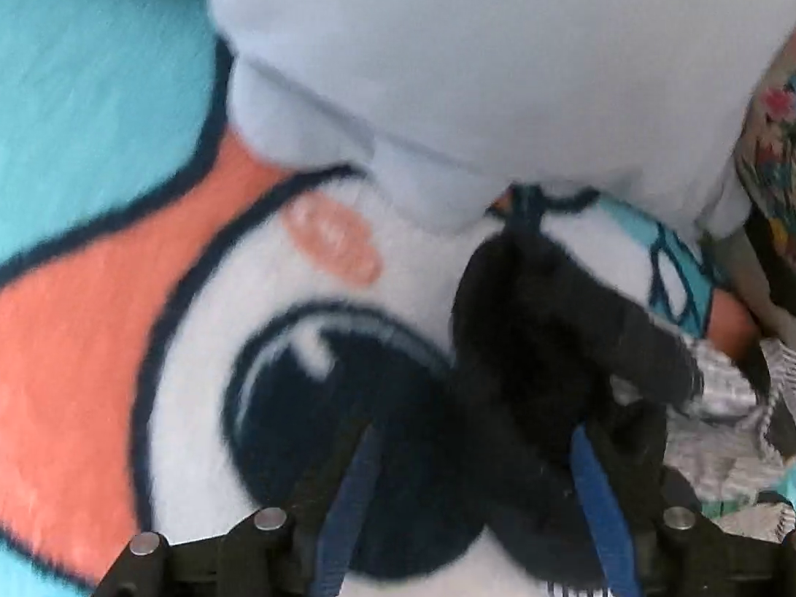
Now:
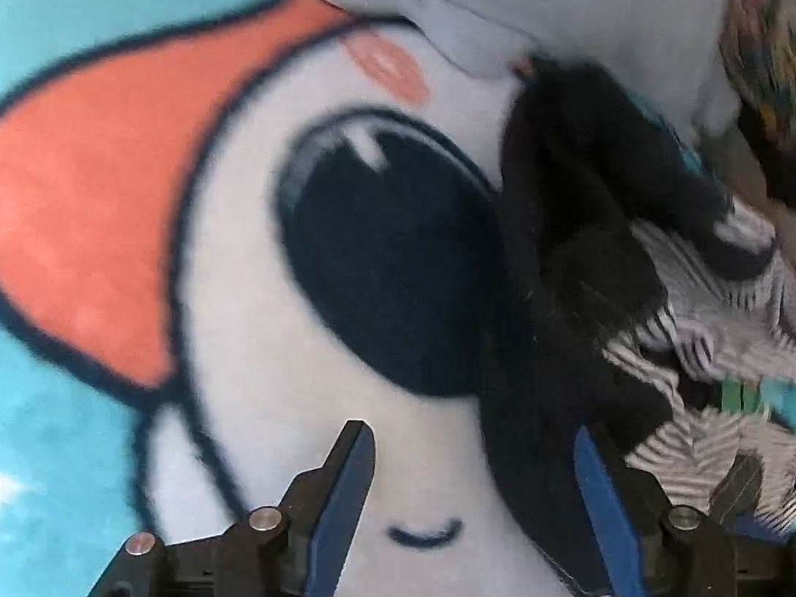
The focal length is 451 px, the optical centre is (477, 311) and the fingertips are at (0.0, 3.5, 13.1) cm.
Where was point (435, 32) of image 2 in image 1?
[387, 182]
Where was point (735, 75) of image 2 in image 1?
[747, 182]
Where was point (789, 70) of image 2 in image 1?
out of view
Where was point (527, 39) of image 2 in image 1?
[502, 181]
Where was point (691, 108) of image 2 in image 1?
[694, 213]
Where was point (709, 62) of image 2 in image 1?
[719, 170]
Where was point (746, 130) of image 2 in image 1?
[753, 237]
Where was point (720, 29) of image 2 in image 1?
[736, 138]
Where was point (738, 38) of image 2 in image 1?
[756, 150]
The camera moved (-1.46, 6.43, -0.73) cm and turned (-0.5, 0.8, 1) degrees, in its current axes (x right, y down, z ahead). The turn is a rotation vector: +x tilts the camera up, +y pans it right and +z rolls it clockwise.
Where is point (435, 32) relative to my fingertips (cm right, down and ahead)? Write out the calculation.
Same point in image 1: (387, 182)
Lens distortion: too large to triangulate
Estimated depth ≈ 14.7 cm
Right of the camera ≈ -1.6 cm
Down from the camera ≈ -10.6 cm
From the fingertips = (right, down, depth) - fingertips = (-1.6, -10.6, 14.7) - (0.0, 3.5, 13.1) = (-1.6, -14.1, 1.6) cm
If I closed now, would that point be between the fingertips? no
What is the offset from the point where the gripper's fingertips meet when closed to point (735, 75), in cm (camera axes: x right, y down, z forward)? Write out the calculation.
Same point in image 1: (747, 182)
Lens distortion: too large to triangulate
Estimated depth ≈ 19.1 cm
Right of the camera ≈ 14.1 cm
Down from the camera ≈ -12.9 cm
From the fingertips = (right, down, depth) - fingertips = (14.1, -12.9, 19.1) - (0.0, 3.5, 13.1) = (14.1, -16.4, 6.0) cm
If I closed now, would that point be between the fingertips? no
